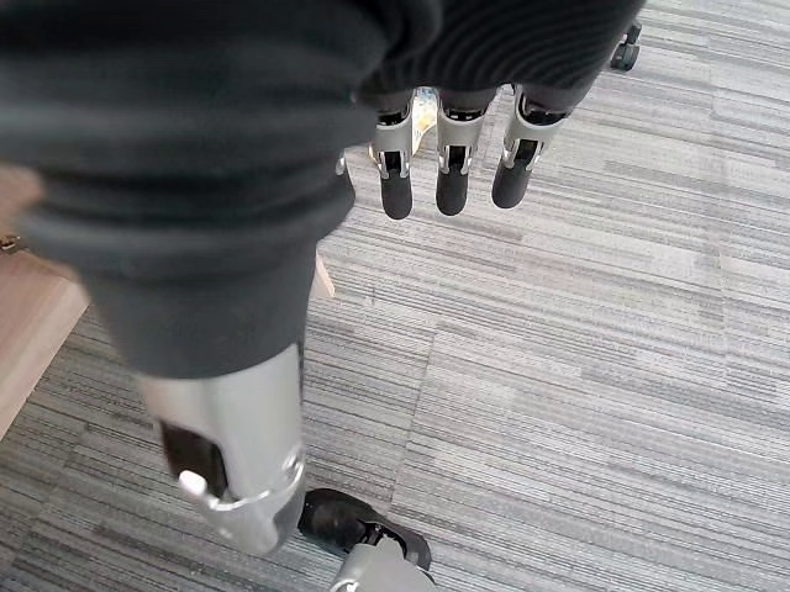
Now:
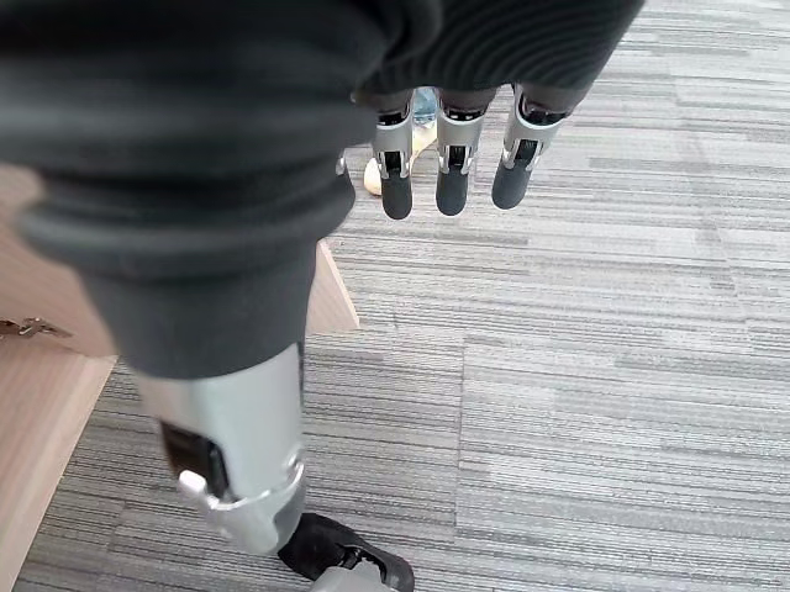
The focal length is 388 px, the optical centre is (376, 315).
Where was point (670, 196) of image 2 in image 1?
[681, 215]
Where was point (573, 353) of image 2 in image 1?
[542, 357]
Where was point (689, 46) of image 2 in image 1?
[739, 59]
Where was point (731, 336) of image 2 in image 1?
[706, 367]
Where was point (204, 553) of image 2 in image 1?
[151, 483]
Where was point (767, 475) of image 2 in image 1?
[709, 511]
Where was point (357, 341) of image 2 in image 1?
[331, 309]
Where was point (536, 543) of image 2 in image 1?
[464, 532]
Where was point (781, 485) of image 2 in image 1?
[721, 523]
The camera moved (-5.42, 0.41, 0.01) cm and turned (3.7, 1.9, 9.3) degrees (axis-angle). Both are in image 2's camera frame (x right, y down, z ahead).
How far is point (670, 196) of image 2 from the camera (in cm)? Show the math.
Match in image 1: (681, 215)
Lens distortion: small
With the camera's turn undone = (681, 215) rotated by (-3.7, -1.9, -9.3) degrees = (638, 199)
Parallax in x = 638 - 670 = -32 px
Pixels from centre = 638 - 376 = 262 px
Depth = (focal length · move right - pixels from centre · move ahead) / parallax = (388 · (-5.42) - 262 · 0.01) / (-32) = (-2102.96 - 2.62) / (-32) = -2105.58 / (-32) = 65.8 cm
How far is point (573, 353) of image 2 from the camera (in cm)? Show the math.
Match in image 1: (542, 357)
Lens distortion: small
With the camera's turn undone = (542, 357) rotated by (-3.7, -1.9, -9.3) degrees = (535, 355)
Parallax in x = 535 - 573 = -38 px
Pixels from centre = 535 - 376 = 159 px
Depth = (focal length · move right - pixels from centre · move ahead) / parallax = (388 · (-5.42) - 159 · 0.01) / (-38) = (-2102.96 - 1.59) / (-38) = -2104.55 / (-38) = 55.4 cm
